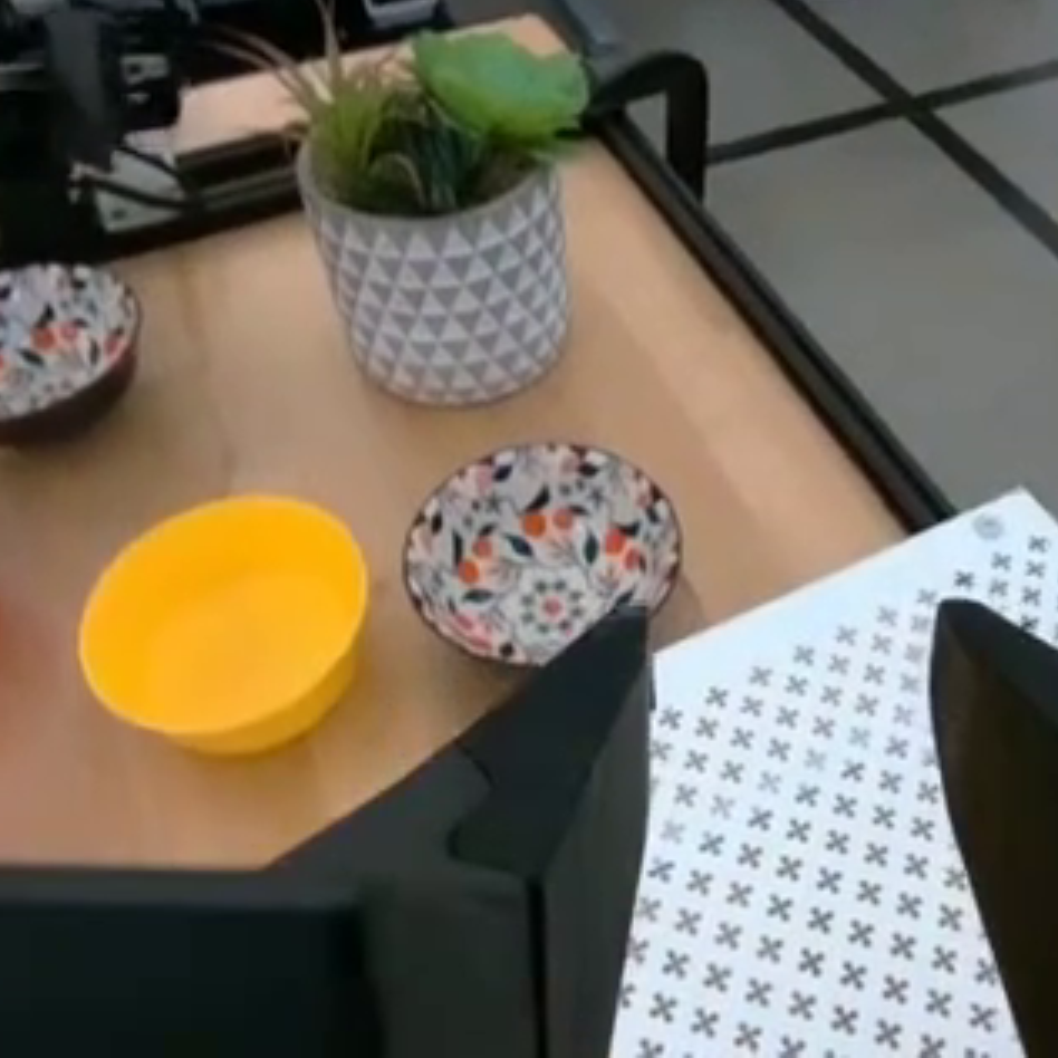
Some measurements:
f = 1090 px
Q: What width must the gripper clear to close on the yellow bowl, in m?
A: 0.114
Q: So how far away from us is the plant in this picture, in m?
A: 0.504
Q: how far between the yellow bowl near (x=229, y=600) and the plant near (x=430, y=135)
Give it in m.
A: 0.237
